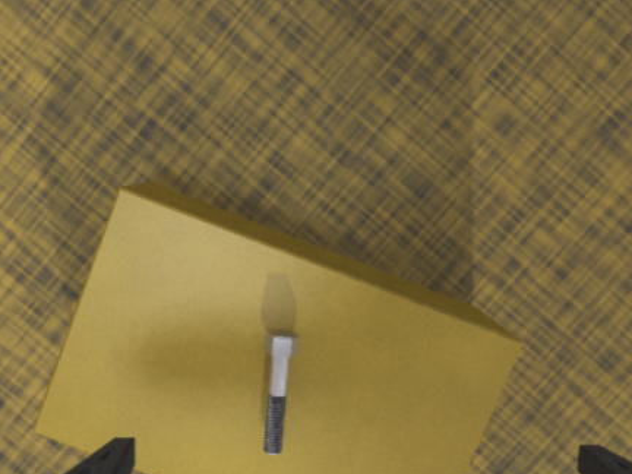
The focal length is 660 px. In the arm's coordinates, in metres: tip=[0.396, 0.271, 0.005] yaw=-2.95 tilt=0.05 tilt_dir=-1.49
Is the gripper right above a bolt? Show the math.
Bolt: pixel (278, 385)
Going straight down, the gripper lands at: (331, 370)
Gap right in the picture: about -0.017 m
Gap up in the picture: about -0.002 m
Picture right, in the arm's axes = (cos(yaw), sin(yaw)) = (cos(-2.95), sin(-2.95)) = (-0.982, -0.190)
Picture up, in the arm's axes = (-sin(yaw), cos(yaw)) = (0.190, -0.982)
Move = gap right * picture right + gap up * picture up = -0.017 * (-0.982, -0.190) + (-0.002) * (0.190, -0.982) = (0.016, 0.005) m
Goal = tip + move = (0.396, 0.271) + (0.016, 0.005) = (0.412, 0.276) m
Length of the move = sqrt(0.016^2 + 0.005^2) = 0.017 m
Lined up (within 0.02 m)? 0.017 < 0.02, so yes
